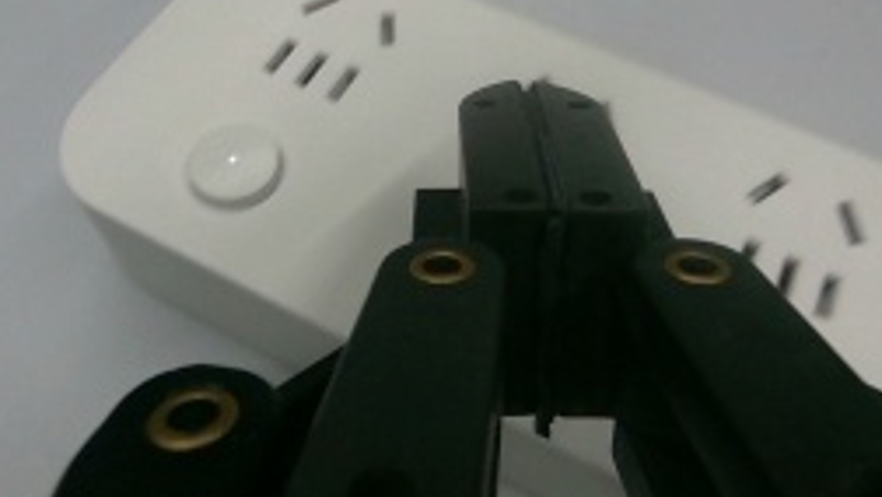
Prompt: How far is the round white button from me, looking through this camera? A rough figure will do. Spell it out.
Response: Twelve centimetres.

